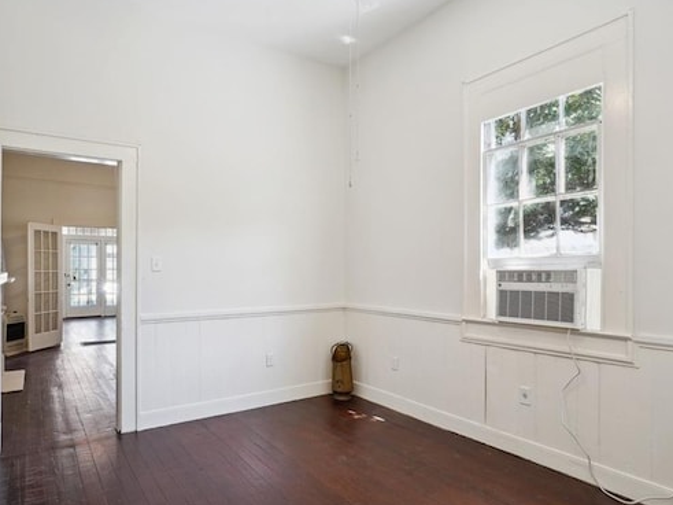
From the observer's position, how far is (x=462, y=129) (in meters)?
3.36

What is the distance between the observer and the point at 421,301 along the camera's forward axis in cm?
366

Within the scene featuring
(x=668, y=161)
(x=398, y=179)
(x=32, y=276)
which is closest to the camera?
(x=668, y=161)

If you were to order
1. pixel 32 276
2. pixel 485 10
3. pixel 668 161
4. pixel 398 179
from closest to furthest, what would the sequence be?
pixel 668 161
pixel 485 10
pixel 398 179
pixel 32 276

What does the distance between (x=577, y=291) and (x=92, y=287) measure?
10.3 metres

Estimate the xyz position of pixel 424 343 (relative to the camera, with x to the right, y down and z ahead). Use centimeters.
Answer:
(70, 73, 363)

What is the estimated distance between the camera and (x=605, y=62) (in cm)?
260

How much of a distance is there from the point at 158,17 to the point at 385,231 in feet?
8.35

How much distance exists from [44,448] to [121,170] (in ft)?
6.61

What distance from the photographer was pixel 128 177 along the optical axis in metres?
3.25

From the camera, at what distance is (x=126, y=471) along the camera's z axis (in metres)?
2.61

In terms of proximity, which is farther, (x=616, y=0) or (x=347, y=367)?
(x=347, y=367)

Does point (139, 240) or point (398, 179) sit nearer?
point (139, 240)

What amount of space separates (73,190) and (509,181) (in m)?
7.48

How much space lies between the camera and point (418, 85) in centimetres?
372

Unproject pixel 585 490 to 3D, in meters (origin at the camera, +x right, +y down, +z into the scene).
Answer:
(1.36, 1.31, 2.54)

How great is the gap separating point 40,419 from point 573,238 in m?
4.11

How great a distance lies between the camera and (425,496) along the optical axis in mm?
2445

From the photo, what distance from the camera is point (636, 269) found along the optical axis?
246cm

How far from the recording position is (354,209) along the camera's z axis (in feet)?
14.3

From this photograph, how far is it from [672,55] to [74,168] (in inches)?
327

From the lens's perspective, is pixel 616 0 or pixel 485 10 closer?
pixel 616 0

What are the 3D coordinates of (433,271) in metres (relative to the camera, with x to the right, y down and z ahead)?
(0.75, 0.15, 3.56)
